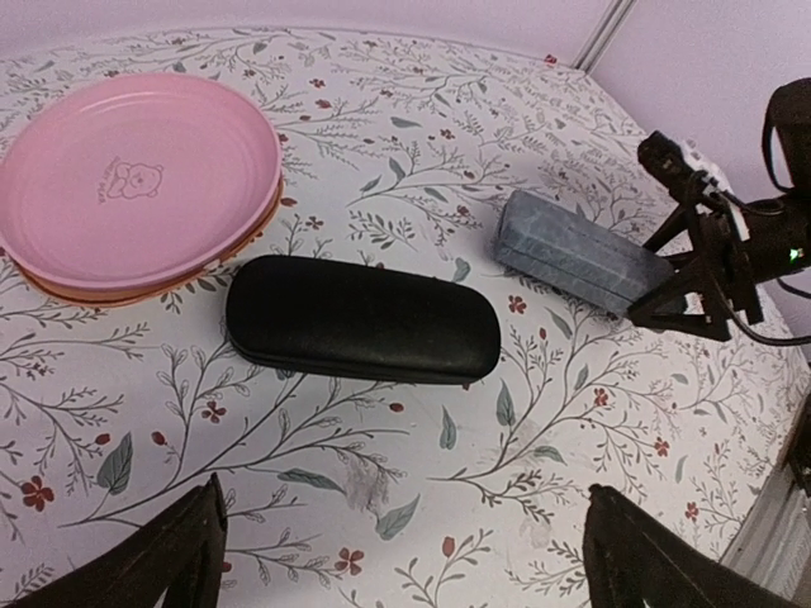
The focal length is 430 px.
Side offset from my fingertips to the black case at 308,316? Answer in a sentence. It comes to 2 in left.
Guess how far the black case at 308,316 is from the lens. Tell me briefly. Estimated at 9 in.
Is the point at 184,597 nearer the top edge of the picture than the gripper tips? No.
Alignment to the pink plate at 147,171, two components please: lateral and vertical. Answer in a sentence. Jog 7 in left and 2 in up.
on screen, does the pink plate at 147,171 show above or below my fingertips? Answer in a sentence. The pink plate at 147,171 appears above the fingertips in the camera image.
